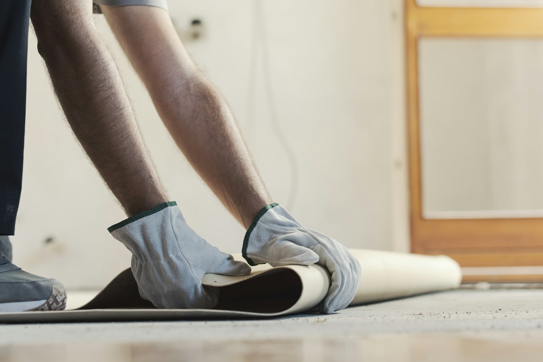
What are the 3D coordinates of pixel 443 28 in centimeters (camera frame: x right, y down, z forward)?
(79, -70, 293)

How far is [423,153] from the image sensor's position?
9.72 ft

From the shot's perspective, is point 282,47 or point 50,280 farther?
point 282,47

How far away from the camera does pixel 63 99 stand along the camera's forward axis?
910 millimetres

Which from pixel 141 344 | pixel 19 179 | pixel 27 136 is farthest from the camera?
pixel 27 136

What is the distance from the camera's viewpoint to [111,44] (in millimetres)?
2774

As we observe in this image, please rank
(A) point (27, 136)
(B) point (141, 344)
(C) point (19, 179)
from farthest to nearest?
1. (A) point (27, 136)
2. (C) point (19, 179)
3. (B) point (141, 344)

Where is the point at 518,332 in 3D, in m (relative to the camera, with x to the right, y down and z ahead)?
(0.20, 0.13, 0.53)

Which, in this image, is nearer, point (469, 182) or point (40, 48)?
point (40, 48)

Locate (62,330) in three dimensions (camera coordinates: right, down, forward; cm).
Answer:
(-20, 14, 62)

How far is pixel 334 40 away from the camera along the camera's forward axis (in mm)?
3016

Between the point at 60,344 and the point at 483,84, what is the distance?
110 inches

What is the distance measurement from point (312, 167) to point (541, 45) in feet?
3.99

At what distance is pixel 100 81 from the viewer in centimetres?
90

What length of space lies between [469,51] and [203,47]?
4.07ft

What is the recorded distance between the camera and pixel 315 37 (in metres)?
3.01

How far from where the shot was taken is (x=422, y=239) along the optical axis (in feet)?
9.36

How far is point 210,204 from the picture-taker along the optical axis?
116 inches

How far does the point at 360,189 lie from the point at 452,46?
0.79 meters

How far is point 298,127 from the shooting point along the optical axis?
9.80 ft

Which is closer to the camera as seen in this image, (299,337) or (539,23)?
(299,337)

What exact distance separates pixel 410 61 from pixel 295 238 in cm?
224

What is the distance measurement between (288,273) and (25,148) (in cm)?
232
